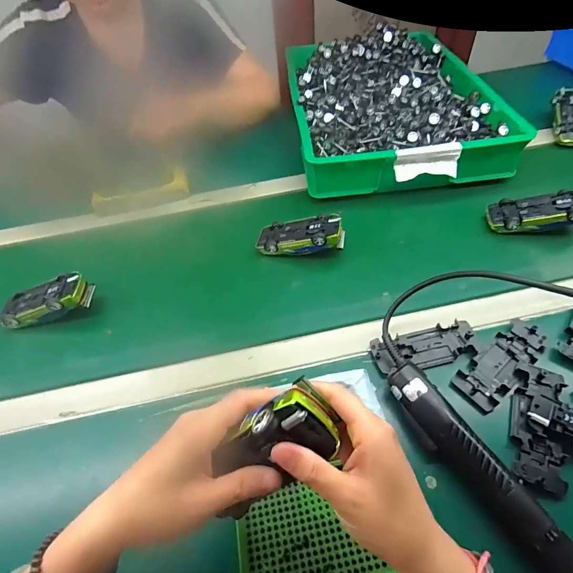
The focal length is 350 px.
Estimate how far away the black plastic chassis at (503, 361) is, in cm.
40.4
